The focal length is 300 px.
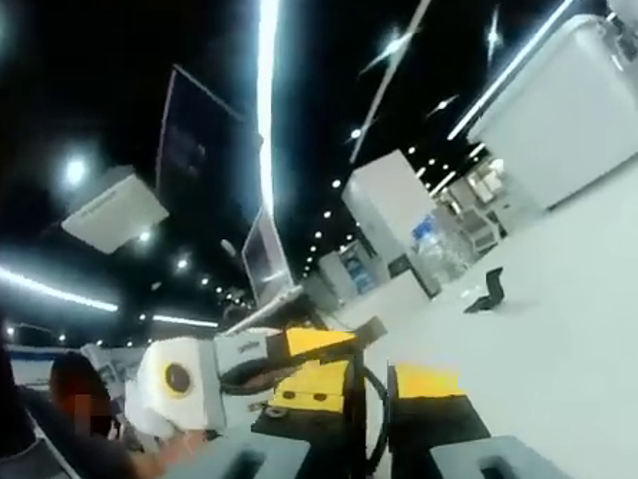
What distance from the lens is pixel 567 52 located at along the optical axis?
12.40 inches

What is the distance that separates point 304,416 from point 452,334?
12.14 inches

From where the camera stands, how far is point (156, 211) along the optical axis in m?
2.829

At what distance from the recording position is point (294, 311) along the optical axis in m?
0.778

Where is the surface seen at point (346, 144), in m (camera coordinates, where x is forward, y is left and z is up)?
(4.345, -0.379, 1.411)

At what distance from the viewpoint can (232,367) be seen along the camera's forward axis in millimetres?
227

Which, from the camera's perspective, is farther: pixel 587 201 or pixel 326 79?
pixel 326 79

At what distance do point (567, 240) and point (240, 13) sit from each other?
8.143 ft

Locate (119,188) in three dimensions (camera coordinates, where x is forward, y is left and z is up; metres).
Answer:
(2.253, 1.801, 0.396)

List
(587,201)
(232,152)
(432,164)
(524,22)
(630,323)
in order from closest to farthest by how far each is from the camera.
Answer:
(630,323), (587,201), (232,152), (524,22), (432,164)

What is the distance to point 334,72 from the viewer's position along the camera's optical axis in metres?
2.948

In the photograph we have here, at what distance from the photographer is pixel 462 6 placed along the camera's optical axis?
2.430 metres

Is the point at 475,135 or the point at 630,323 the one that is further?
the point at 475,135

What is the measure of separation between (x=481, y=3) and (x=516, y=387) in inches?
158.22

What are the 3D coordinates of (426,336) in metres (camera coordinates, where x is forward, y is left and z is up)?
(0.393, -0.146, -0.139)

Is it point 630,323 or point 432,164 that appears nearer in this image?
point 630,323

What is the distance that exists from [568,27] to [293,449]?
61.9 cm

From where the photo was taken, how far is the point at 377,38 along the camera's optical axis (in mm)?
2642

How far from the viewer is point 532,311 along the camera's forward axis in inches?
8.72

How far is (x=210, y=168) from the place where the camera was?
840 millimetres

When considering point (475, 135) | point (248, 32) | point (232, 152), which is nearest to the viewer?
point (475, 135)

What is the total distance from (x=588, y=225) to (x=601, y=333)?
0.265 metres

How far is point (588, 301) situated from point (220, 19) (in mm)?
2557
